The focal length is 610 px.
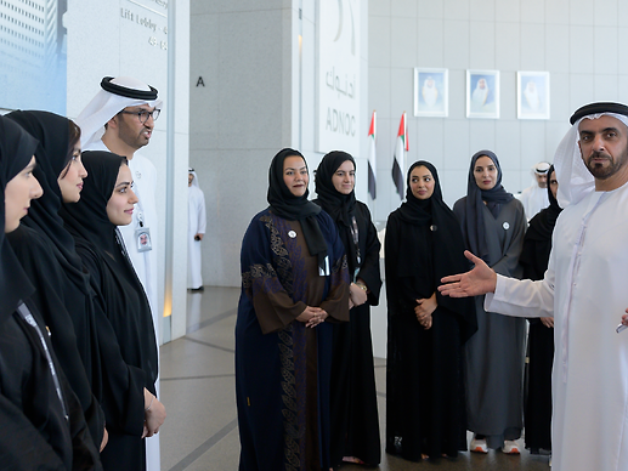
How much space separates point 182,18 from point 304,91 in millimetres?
2374

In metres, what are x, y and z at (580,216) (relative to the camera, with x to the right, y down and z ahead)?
(0.97, -0.07, 2.24)

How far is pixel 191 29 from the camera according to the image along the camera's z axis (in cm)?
843

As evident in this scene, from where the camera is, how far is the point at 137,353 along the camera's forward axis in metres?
1.89

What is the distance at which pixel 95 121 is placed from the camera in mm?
2753

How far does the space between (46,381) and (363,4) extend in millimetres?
10690

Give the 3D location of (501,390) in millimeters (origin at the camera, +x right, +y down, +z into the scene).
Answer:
(1033, 856, 3376)

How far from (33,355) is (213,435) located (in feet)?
8.50

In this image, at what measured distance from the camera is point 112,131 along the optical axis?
2.83 m

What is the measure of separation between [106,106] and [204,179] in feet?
19.8

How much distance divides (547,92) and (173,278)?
10.5m

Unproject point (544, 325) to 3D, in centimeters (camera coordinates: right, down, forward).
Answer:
(126, 49, 333)

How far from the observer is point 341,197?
3.53m

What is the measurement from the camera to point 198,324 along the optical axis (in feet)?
21.5

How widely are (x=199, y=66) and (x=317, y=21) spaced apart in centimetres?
173

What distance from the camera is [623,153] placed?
216 cm

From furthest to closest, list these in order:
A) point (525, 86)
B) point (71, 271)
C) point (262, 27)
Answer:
point (525, 86), point (262, 27), point (71, 271)

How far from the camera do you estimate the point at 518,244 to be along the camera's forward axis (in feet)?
11.5

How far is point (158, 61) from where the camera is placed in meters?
5.47

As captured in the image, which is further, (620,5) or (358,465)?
(620,5)

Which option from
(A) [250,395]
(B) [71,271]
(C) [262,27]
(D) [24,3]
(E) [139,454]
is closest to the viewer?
(B) [71,271]

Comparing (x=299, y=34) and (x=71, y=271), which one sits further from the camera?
(x=299, y=34)

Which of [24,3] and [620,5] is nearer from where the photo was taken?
[24,3]
